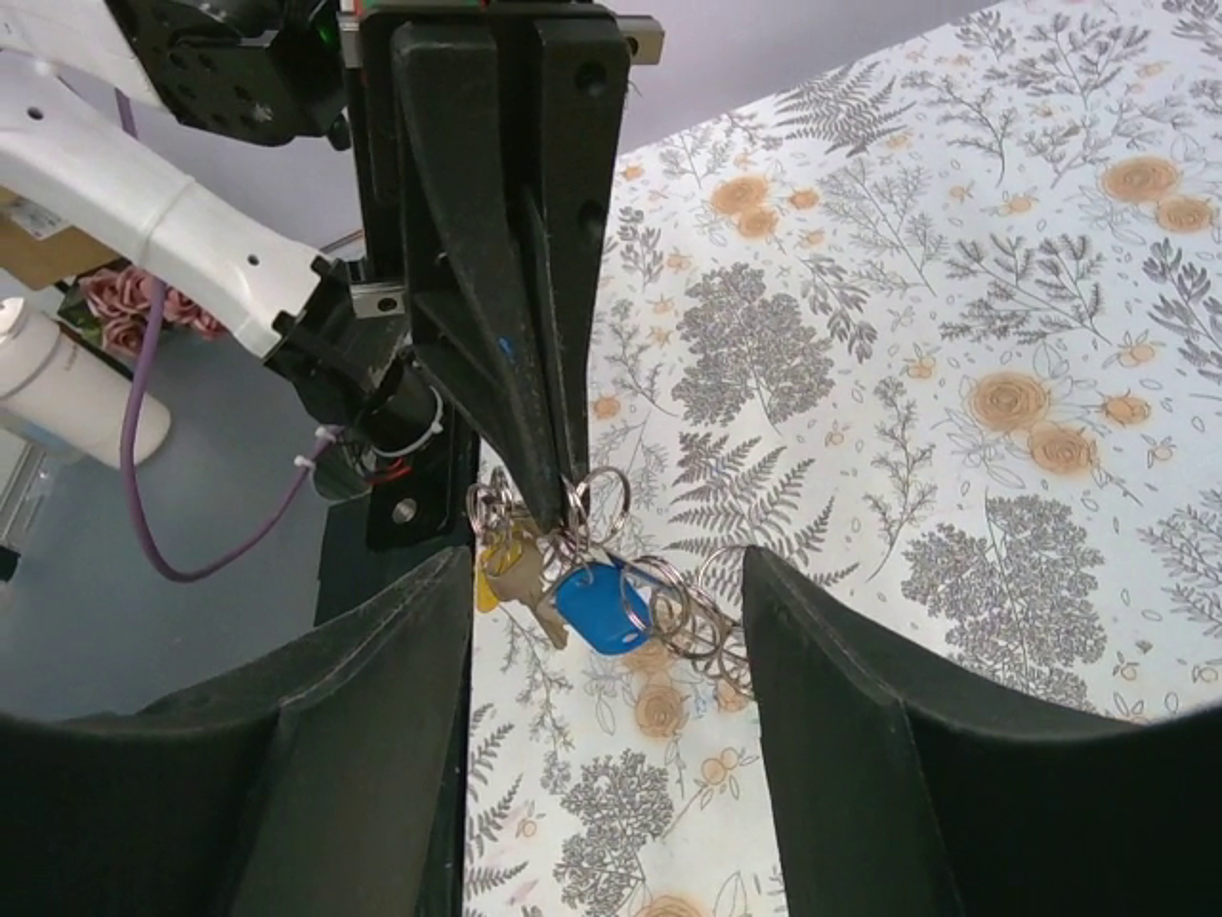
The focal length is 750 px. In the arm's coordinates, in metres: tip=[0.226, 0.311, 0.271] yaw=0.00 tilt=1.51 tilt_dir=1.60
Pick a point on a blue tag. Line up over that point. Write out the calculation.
Blue tag: pixel (587, 593)
Where the gripper would land: (812, 819)
Error right in the image ≈ -0.023 m
Error up in the image ≈ 0.019 m
Image right, in the arm's axes = (cos(yaw), sin(yaw)) = (cos(0.00), sin(0.00)) = (1.000, 0.000)
Image up, in the arm's axes = (-sin(yaw), cos(yaw)) = (0.000, 1.000)
Move = error right · image right + error up · image up = -0.023 · (1.000, 0.000) + 0.019 · (0.000, 1.000) = (-0.023, 0.019) m
New position = tip + move = (0.226, 0.311) + (-0.023, 0.019) = (0.203, 0.330) m
Distance to move = √((-0.023)² + 0.019²) = 0.030 m
Lined up before moving (within 0.02 m)? 0.030 ≥ 0.02, so no
